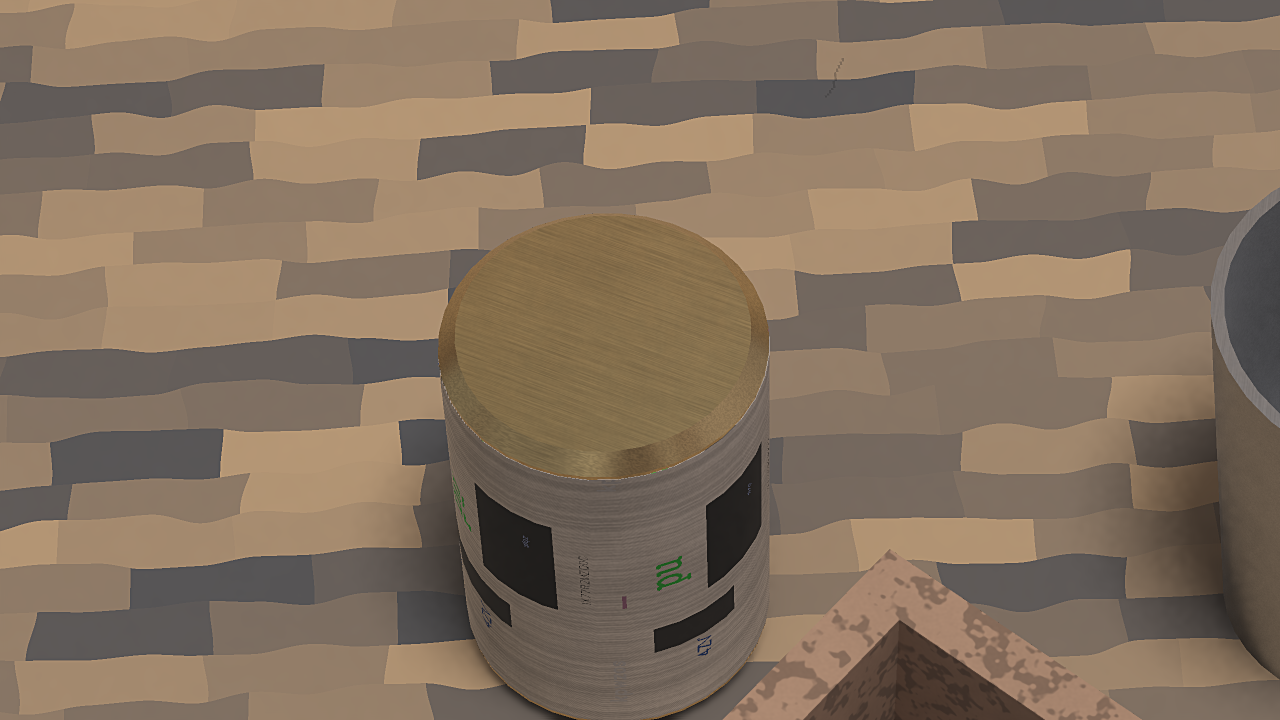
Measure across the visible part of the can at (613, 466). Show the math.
Real span ≈ 7.3 cm
Endpoints: (450, 466), (769, 466)
Span in the image = 769 − 450 = 319 px
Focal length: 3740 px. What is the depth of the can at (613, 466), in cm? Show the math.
Distance = focal length × real span / span in the image = 3740 × 7.3 / 319 = 85.6 cm
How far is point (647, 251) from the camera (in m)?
0.842
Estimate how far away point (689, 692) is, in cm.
88.8
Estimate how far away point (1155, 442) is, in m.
0.942
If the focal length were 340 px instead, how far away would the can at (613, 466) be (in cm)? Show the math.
Distance = focal length × real span / span in the image = 340 × 7.3 / 319 = 7.8 cm
